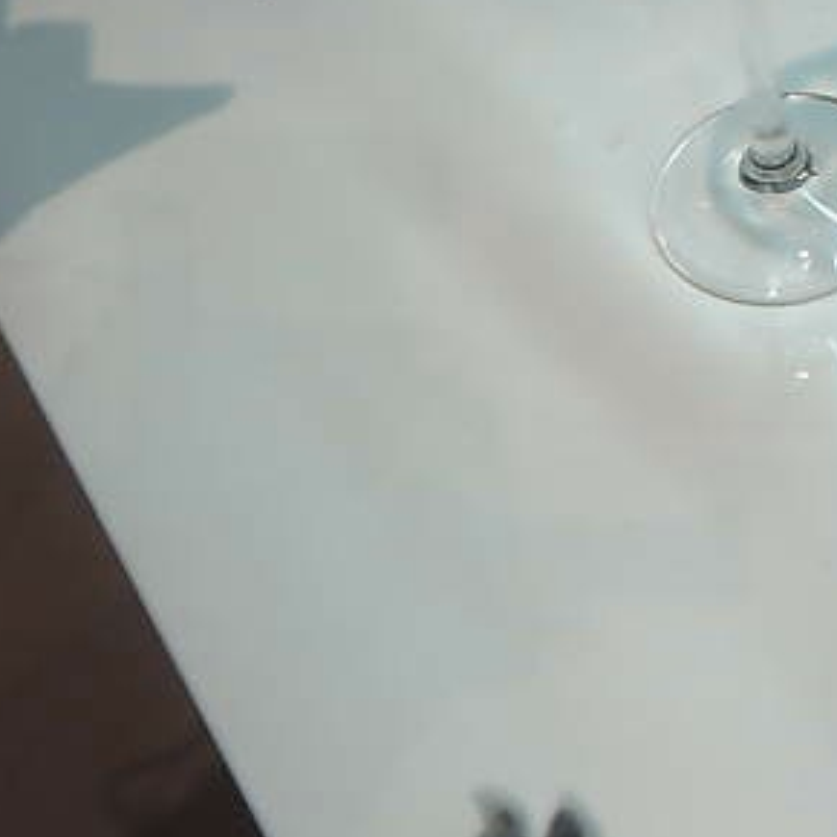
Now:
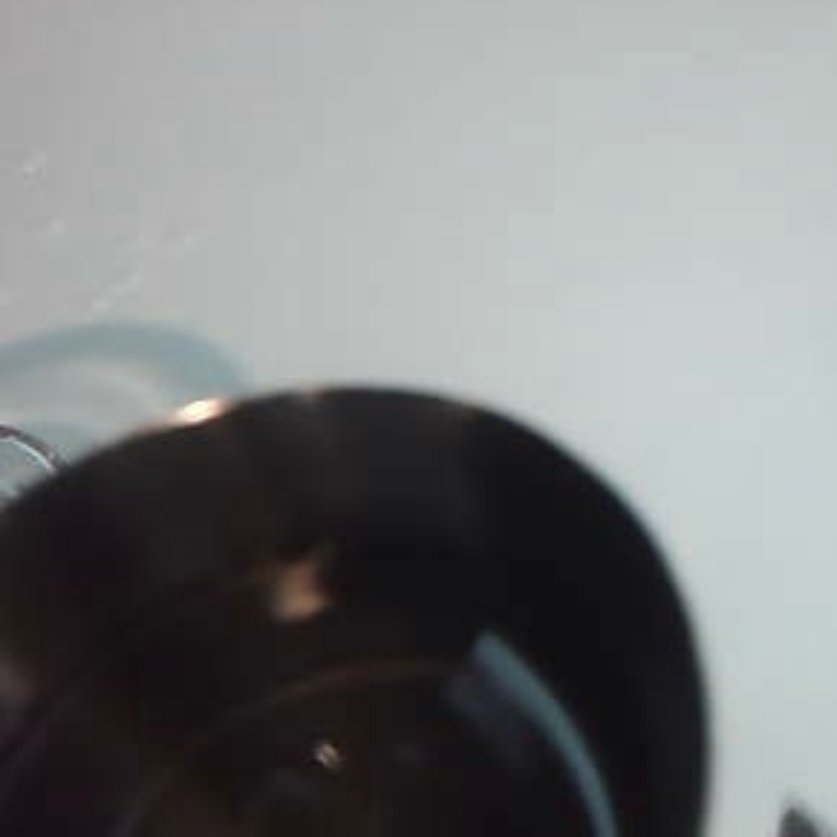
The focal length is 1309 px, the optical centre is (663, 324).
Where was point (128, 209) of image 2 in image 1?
out of view
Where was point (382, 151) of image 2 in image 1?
out of view
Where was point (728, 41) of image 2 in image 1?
out of view
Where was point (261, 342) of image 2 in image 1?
out of view
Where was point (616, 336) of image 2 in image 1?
out of view
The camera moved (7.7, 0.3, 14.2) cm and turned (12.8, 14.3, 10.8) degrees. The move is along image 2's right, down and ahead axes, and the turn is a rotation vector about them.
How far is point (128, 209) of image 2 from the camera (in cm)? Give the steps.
Match in image 1: out of view, so can't triangulate
Depth ≈ 29.6 cm
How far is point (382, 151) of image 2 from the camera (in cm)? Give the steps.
Match in image 1: out of view, so can't triangulate
Depth ≈ 30.0 cm
